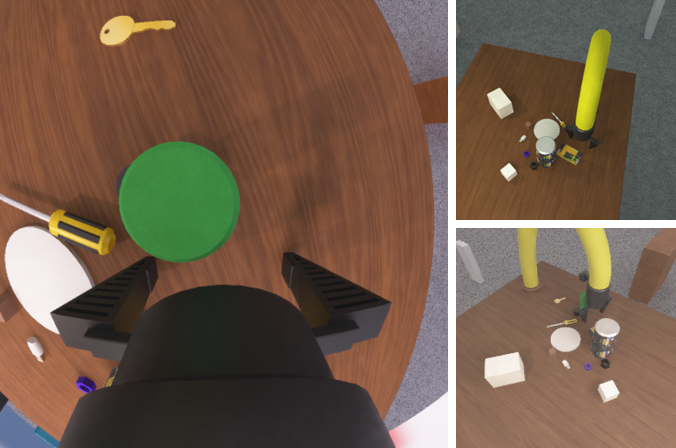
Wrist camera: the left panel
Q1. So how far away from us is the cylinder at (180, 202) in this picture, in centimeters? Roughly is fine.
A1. Roughly 5 cm.

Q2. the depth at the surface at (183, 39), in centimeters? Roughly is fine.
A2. Roughly 10 cm.

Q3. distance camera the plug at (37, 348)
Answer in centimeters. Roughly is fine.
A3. Roughly 15 cm.

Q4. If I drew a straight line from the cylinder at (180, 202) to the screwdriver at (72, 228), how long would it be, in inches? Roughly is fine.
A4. Roughly 4 in.

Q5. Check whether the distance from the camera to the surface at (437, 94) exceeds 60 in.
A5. No.

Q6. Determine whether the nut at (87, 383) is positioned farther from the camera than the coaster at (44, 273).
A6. Yes.

